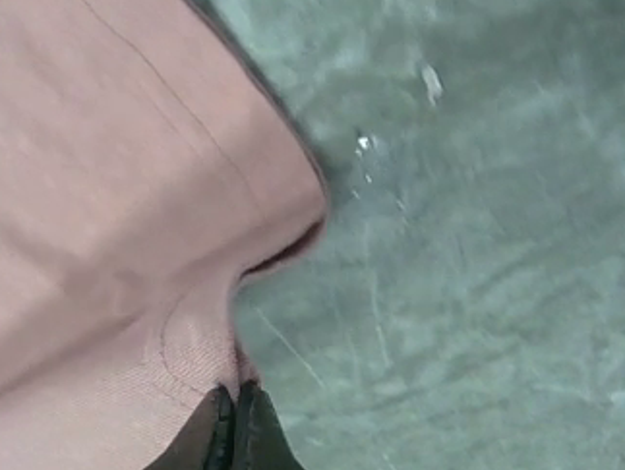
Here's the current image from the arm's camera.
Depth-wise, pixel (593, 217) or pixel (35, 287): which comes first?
Pixel (593, 217) sits closer.
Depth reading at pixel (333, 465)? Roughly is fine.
Maybe 26 centimetres.
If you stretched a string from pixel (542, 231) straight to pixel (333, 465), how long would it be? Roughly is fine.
About 11 centimetres apart.
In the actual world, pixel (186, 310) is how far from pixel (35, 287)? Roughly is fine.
Estimated: 5 centimetres.
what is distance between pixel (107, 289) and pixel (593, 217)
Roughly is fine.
I'd say 14 centimetres.
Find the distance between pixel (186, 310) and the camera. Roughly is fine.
It's about 23 centimetres away.
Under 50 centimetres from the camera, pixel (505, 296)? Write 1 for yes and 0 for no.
1
